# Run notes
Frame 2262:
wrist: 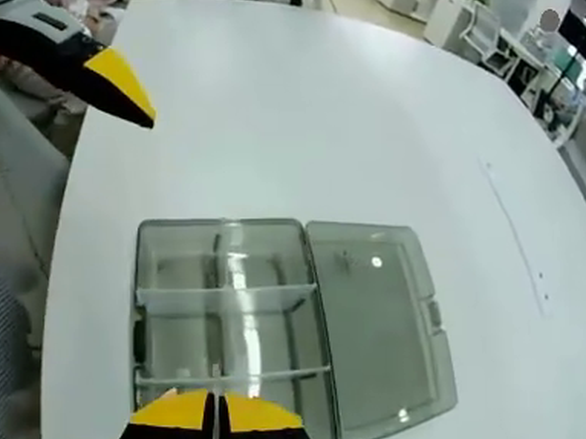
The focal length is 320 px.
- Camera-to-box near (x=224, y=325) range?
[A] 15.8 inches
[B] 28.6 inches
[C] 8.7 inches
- [C] 8.7 inches
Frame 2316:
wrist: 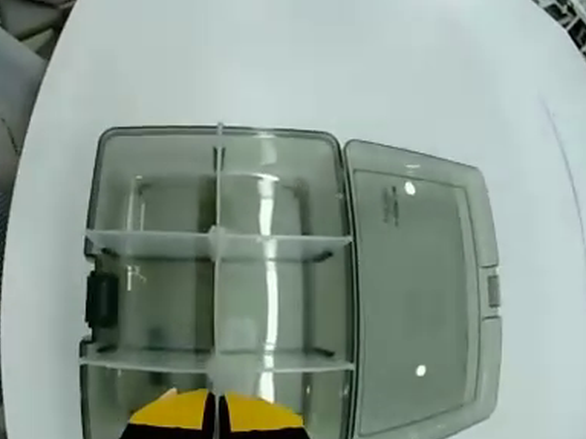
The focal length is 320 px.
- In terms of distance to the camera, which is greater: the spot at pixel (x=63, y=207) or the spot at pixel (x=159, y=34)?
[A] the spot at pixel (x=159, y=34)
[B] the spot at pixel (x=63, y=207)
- [A] the spot at pixel (x=159, y=34)
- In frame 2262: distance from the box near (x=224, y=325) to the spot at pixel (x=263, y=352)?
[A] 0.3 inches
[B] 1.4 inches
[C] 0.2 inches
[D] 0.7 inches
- [B] 1.4 inches
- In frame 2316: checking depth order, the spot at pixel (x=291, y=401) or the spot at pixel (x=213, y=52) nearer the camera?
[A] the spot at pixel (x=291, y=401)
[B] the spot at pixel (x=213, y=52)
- [A] the spot at pixel (x=291, y=401)
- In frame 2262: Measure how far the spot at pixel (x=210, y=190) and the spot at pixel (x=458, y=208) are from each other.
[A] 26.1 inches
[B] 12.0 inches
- [B] 12.0 inches
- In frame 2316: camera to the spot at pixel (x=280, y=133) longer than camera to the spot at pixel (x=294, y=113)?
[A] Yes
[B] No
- [B] No
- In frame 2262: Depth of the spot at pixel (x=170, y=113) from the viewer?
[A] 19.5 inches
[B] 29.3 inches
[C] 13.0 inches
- [C] 13.0 inches
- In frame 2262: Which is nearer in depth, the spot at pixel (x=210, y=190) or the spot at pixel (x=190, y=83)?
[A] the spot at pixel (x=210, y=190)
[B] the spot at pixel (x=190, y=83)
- [A] the spot at pixel (x=210, y=190)
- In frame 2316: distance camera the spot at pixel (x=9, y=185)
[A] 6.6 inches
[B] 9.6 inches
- [A] 6.6 inches
